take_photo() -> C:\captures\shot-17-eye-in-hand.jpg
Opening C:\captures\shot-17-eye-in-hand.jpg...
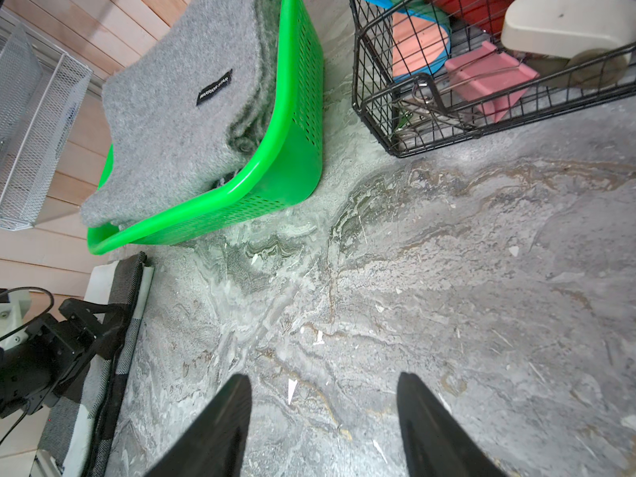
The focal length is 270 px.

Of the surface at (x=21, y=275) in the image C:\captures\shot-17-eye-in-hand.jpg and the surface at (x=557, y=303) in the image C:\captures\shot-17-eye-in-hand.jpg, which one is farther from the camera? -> Probably the surface at (x=21, y=275) in the image C:\captures\shot-17-eye-in-hand.jpg.
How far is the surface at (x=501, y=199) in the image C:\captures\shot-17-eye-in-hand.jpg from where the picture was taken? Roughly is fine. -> Around 17 cm.
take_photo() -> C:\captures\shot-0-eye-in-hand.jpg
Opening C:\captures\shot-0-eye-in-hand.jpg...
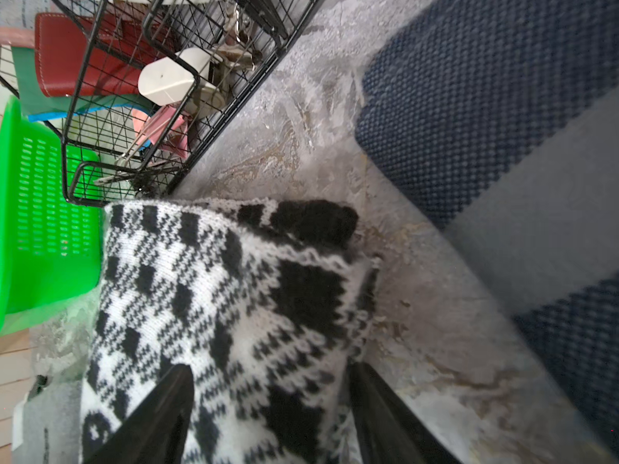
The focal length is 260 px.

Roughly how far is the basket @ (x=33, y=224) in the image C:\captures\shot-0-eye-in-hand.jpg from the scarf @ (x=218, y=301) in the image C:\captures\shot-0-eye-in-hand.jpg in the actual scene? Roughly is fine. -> Close to 30 cm.
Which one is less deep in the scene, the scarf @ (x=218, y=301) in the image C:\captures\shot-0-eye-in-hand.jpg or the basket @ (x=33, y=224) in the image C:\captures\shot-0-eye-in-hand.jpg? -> The scarf is closer.
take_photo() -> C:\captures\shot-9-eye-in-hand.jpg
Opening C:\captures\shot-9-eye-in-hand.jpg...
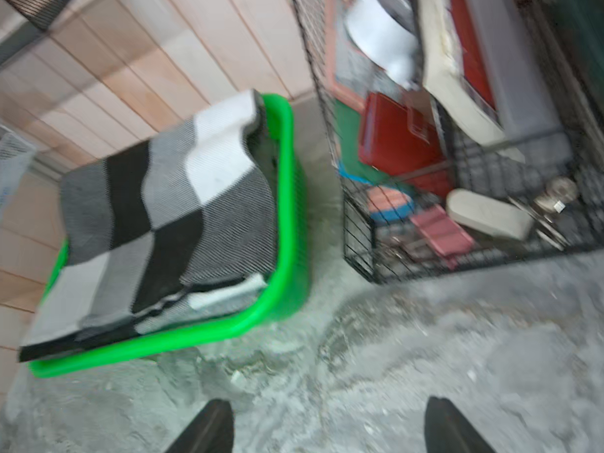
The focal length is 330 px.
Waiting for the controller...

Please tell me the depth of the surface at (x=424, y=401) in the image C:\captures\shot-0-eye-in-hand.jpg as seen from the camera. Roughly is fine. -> I'd say 11 cm.
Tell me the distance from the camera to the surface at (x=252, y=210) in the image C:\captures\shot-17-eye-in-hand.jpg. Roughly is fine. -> Roughly 28 cm from the viewpoint.
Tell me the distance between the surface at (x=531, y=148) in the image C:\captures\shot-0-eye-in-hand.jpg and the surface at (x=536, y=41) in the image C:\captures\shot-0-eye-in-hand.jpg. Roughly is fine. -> 3 cm or so.
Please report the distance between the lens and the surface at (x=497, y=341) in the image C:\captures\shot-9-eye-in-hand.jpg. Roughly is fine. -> Somewhere near 26 cm.
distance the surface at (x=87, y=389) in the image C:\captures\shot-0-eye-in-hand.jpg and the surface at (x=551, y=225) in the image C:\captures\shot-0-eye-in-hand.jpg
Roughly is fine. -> Roughly 28 cm in a straight line.
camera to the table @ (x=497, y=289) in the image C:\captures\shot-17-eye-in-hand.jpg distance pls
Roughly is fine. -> 16 cm.
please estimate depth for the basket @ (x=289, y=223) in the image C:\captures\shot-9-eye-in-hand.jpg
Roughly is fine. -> The depth is 31 cm.
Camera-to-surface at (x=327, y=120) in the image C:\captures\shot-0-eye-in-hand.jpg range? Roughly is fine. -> It's about 15 cm away.
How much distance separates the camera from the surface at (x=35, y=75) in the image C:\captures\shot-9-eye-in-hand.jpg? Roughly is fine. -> Somewhere near 61 cm.
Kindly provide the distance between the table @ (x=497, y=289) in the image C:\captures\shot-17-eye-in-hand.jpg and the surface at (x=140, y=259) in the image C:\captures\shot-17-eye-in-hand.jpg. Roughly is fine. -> I'd say 52 cm.
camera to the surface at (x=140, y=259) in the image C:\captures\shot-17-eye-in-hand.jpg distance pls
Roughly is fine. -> Somewhere near 47 cm.
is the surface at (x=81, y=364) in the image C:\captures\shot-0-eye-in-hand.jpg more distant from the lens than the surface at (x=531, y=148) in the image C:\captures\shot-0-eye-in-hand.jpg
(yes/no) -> Yes.
